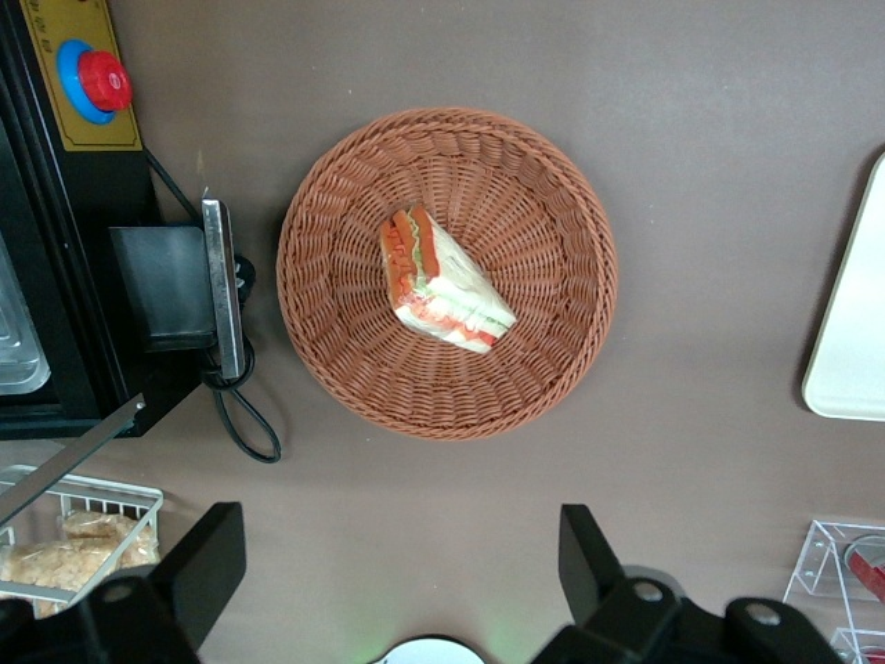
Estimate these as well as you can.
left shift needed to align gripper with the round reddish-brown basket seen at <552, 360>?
no
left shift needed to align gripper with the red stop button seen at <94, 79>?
yes
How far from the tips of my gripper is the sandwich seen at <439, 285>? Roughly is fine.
24 centimetres
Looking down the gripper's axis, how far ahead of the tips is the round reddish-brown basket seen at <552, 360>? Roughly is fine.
34 centimetres
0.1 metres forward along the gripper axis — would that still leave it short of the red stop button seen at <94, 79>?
yes
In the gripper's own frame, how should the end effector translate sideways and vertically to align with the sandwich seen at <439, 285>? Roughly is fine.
1 centimetre to the right and 5 centimetres up
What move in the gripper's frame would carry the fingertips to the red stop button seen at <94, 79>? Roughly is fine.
24 centimetres to the left, 20 centimetres up and 26 centimetres forward
